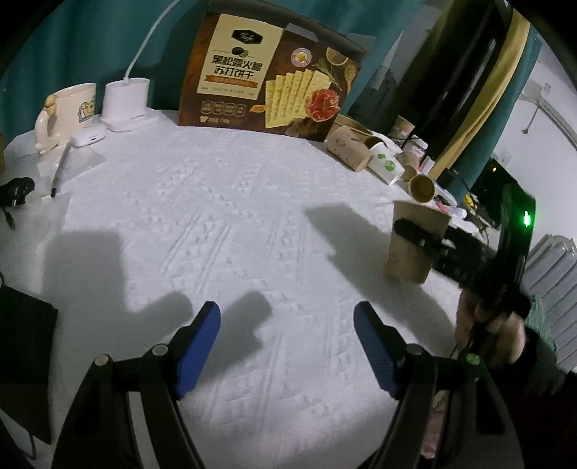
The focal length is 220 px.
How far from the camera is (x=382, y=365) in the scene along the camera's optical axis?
7.4cm

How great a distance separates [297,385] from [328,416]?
3.6 centimetres

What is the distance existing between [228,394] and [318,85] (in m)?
0.489

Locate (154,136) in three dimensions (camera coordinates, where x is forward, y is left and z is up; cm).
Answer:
(27.0, 20.5, 17.1)

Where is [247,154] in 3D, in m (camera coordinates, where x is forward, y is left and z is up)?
(0.320, 0.060, 0.143)

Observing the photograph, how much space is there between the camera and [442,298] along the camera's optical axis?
0.888ft

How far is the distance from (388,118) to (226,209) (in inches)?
51.80

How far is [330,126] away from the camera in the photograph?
453 millimetres

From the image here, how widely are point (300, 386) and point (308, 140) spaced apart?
473mm

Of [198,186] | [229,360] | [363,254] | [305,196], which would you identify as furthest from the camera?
[305,196]

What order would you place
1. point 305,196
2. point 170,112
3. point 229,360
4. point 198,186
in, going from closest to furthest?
1. point 229,360
2. point 198,186
3. point 305,196
4. point 170,112

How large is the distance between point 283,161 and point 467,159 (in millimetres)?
1145

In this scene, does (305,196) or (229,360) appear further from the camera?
(305,196)

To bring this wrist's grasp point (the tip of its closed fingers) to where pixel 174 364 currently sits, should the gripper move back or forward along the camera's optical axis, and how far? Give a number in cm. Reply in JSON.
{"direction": "back", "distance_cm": 6.5}

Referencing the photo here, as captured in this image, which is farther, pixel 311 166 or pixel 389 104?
pixel 389 104

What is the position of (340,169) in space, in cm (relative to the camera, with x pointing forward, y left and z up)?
(40.8, -10.7, 15.0)

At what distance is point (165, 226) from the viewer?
0.183m

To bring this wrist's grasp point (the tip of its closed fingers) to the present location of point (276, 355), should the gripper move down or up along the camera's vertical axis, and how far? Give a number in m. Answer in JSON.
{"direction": "down", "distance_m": 0.045}

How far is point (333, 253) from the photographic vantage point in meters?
0.241

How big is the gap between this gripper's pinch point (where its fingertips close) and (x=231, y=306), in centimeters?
5.2

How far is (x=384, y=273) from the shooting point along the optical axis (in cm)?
25.4

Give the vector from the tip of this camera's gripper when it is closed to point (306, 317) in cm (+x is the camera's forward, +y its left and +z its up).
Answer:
(4.8, -1.8, -2.5)

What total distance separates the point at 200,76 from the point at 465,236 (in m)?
0.449

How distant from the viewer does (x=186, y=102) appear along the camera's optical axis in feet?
0.949

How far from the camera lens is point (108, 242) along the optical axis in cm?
14.7

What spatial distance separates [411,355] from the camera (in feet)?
0.219

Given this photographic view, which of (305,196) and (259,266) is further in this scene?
(305,196)
